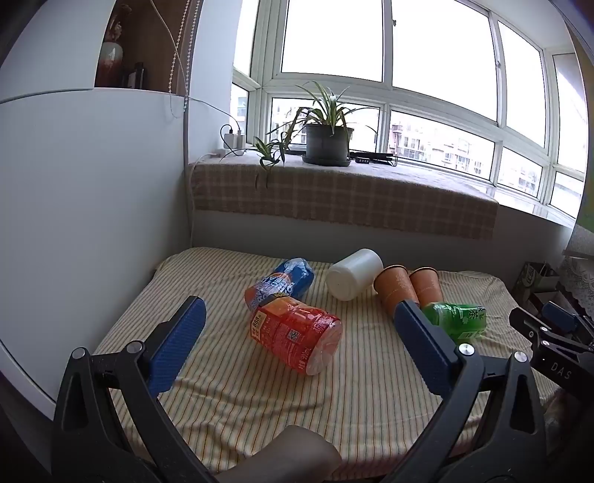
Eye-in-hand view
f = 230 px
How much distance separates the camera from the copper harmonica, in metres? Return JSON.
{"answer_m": null}
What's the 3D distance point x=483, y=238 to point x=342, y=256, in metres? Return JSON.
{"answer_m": 0.464}
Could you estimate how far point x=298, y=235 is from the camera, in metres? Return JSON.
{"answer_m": 0.606}
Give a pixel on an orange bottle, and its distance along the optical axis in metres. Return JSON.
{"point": [297, 334], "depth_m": 0.233}
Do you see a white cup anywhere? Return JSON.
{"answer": true}
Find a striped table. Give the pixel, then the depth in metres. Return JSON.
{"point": [230, 401], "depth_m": 0.207}
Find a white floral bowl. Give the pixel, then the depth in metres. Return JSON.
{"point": null, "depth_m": null}
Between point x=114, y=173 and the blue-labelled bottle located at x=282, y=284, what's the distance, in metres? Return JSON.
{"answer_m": 0.381}
